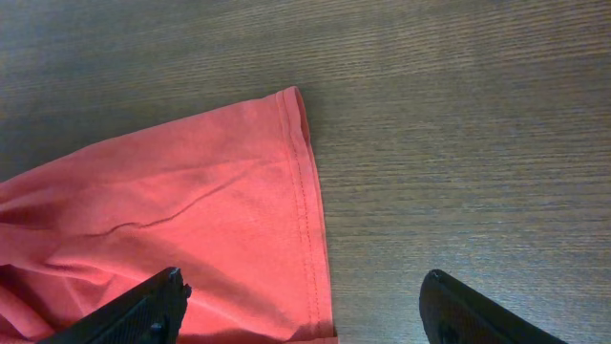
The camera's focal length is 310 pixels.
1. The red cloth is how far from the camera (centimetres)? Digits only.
21.2
